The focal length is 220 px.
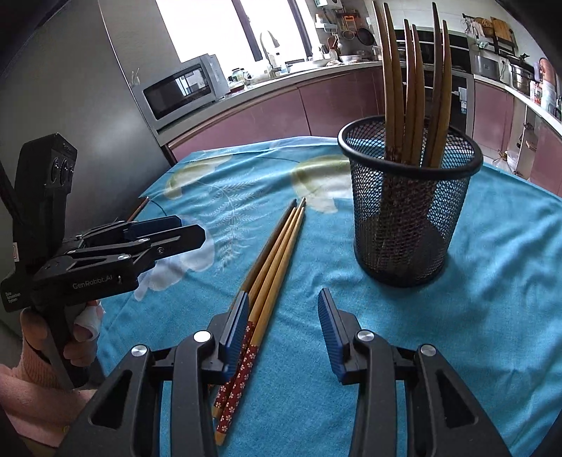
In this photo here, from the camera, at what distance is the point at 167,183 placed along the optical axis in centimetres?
42.1

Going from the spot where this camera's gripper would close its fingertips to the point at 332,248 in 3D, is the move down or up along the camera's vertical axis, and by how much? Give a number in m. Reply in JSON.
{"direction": "up", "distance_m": 0.032}

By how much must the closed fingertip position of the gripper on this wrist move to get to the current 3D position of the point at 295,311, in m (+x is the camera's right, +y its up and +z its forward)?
(0.009, -0.014, 0.025)

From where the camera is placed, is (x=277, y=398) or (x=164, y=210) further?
(x=164, y=210)

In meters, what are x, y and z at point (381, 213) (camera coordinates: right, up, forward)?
(0.055, 0.017, 0.110)

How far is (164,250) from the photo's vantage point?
130mm

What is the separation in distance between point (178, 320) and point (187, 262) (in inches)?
2.76

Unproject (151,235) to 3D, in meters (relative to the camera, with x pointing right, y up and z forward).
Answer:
(-0.092, 0.005, 0.132)

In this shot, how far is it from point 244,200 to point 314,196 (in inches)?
3.62

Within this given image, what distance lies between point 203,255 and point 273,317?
4.46 inches

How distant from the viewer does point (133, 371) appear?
5.1 centimetres

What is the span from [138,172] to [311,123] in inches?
36.67

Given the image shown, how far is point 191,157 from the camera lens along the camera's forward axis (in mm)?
499

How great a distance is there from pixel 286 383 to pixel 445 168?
5.83 inches

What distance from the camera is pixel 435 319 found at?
0.113 metres

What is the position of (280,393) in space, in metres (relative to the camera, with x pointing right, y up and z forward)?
(-0.001, -0.096, 0.114)

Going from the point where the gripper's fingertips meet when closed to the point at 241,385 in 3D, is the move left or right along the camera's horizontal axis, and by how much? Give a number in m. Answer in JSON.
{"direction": "left", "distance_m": 0.028}

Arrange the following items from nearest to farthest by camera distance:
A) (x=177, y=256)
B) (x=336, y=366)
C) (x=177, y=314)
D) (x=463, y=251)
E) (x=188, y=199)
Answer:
1. (x=336, y=366)
2. (x=463, y=251)
3. (x=177, y=314)
4. (x=177, y=256)
5. (x=188, y=199)

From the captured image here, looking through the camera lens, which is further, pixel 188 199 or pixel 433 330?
pixel 188 199

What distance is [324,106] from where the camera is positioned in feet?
3.580

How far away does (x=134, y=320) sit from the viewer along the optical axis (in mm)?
188

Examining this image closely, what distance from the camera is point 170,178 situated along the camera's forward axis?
0.439m

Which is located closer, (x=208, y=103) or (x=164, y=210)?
(x=164, y=210)

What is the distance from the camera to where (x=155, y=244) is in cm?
12.6

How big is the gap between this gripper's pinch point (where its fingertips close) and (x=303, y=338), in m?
0.033

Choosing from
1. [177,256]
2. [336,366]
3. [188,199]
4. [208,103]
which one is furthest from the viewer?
[208,103]

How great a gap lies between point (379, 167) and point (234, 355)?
0.100 m
